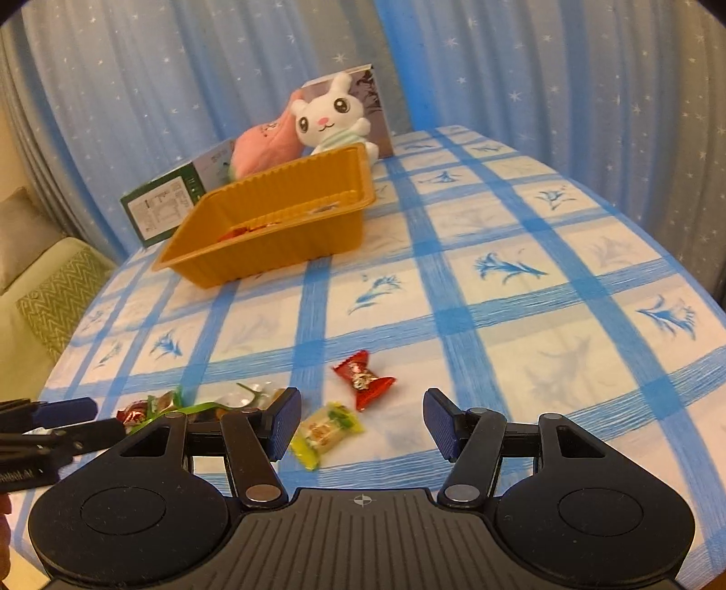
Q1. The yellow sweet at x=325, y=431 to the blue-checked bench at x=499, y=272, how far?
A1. Somewhere around 19.7 centimetres.

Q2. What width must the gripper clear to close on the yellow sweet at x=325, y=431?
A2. Approximately 2.5 centimetres.

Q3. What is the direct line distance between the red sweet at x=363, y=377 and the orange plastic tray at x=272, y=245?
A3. 20.1 centimetres

